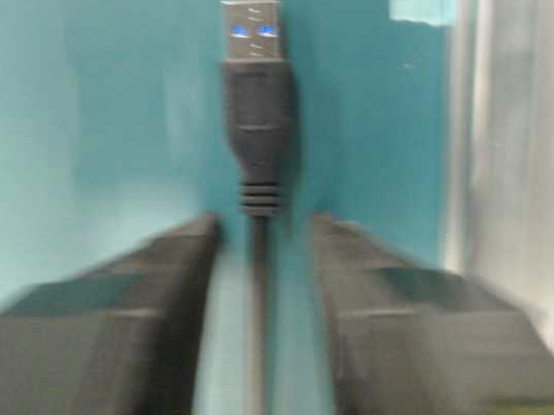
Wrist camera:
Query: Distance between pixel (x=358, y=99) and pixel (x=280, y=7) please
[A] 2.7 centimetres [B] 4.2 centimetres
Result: [A] 2.7 centimetres
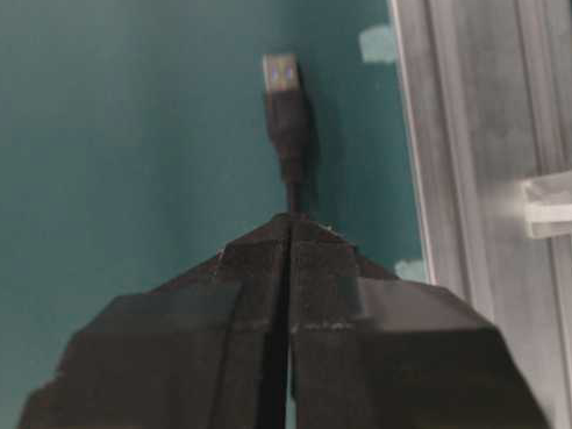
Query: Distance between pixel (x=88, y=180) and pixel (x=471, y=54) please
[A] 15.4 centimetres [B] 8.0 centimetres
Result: [A] 15.4 centimetres
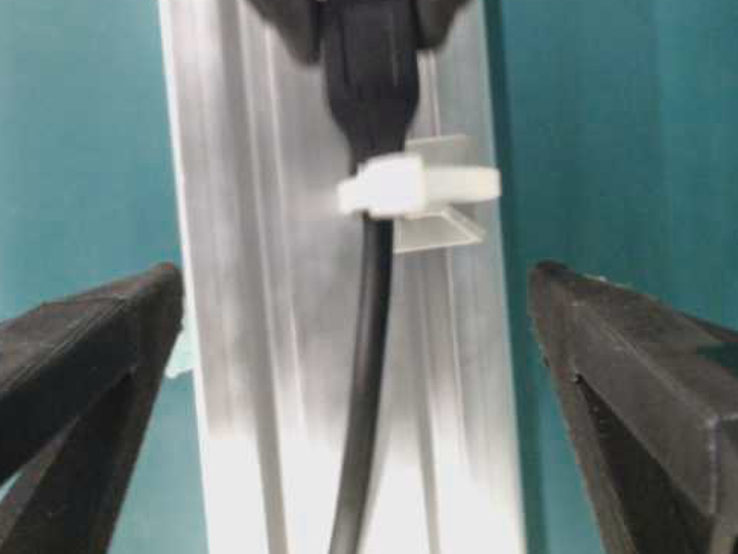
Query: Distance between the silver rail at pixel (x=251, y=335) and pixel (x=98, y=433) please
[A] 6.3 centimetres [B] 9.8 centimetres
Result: [A] 6.3 centimetres
